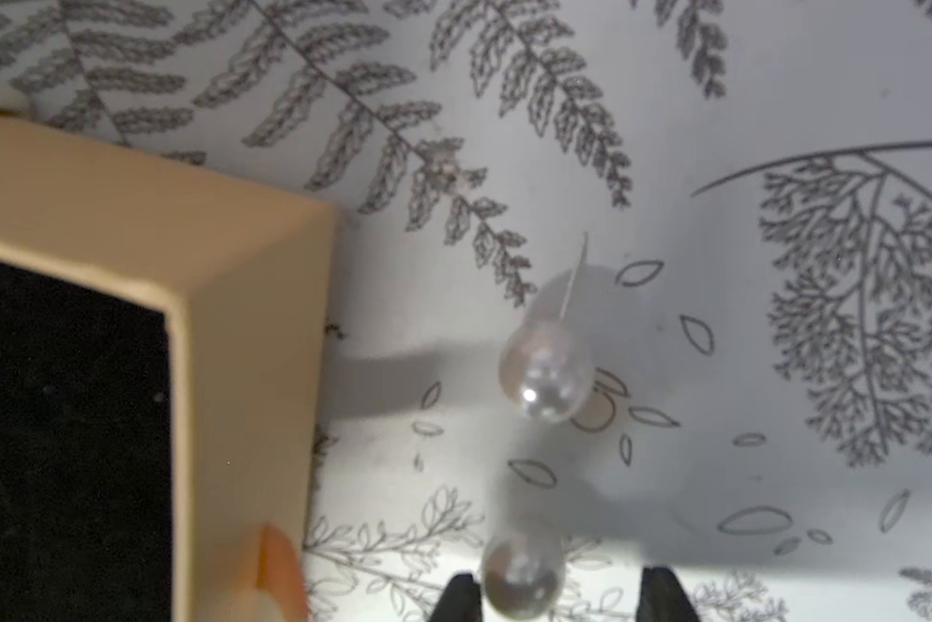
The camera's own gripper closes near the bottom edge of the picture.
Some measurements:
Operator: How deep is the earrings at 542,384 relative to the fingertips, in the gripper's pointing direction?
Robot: 9 mm
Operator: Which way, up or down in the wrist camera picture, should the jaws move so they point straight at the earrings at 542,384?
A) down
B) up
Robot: B) up
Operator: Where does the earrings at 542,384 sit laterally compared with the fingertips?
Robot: Left by 2 mm
